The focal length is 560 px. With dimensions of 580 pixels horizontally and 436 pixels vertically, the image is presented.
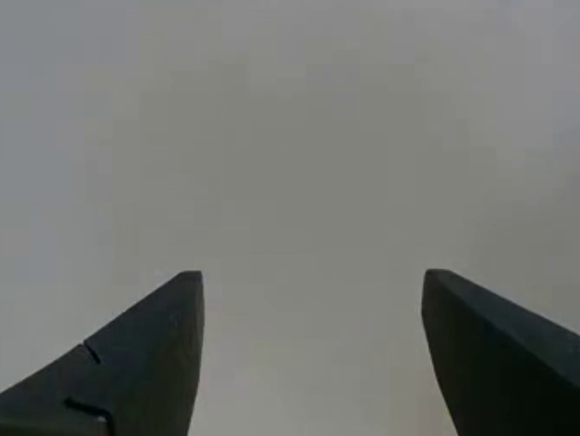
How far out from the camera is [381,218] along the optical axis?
0.20m

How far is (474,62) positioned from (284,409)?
142 millimetres

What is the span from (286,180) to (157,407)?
0.13 metres

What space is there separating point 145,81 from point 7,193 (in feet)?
0.21

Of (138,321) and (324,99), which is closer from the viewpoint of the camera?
(138,321)

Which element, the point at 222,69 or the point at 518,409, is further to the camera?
the point at 222,69

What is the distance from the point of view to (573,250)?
8.16 inches

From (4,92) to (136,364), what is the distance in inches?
6.27

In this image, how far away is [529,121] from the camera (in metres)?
0.20

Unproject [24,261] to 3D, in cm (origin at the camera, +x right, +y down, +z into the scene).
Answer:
(-9.4, 1.5, 19.7)

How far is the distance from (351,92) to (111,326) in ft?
0.46

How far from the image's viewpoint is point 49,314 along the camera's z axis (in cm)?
19.9

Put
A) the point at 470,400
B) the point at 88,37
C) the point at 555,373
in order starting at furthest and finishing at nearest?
the point at 88,37
the point at 470,400
the point at 555,373

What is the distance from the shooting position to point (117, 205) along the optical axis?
0.647 ft

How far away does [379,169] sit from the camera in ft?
0.66

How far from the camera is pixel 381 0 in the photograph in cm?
19.7

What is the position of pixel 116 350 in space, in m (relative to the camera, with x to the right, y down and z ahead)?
(-0.023, 0.017, 0.073)

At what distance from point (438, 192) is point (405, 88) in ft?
0.13

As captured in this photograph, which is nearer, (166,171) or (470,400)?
(470,400)

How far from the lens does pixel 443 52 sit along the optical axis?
0.654 ft

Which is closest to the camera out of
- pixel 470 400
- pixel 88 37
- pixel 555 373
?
pixel 555 373

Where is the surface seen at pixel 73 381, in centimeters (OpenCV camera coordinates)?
(-2.5, 1.9, 6.5)

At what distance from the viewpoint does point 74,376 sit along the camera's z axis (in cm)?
6.7
